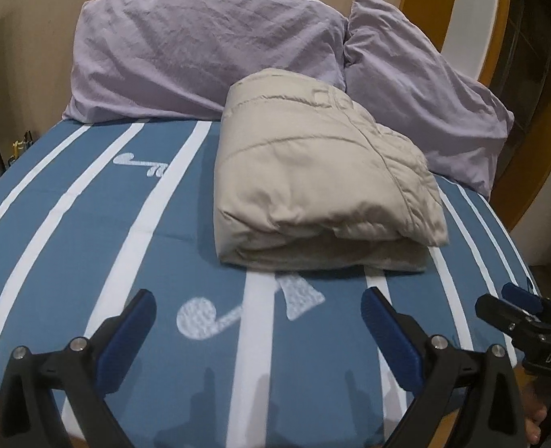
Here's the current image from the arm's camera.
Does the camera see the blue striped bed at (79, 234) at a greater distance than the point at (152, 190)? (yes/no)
no
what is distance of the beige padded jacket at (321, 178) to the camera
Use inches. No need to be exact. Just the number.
8
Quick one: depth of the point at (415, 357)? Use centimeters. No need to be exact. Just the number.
7
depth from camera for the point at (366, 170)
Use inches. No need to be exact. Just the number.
9
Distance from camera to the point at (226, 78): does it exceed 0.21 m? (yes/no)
yes
